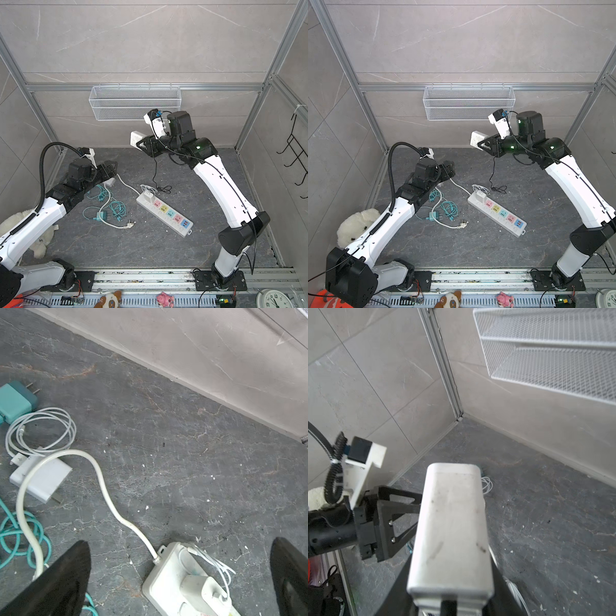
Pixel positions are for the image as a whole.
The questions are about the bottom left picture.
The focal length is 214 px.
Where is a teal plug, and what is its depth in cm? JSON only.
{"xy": [10, 405], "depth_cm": 29.4}
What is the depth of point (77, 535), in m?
0.296
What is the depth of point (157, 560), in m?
0.324
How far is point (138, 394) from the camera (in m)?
0.456
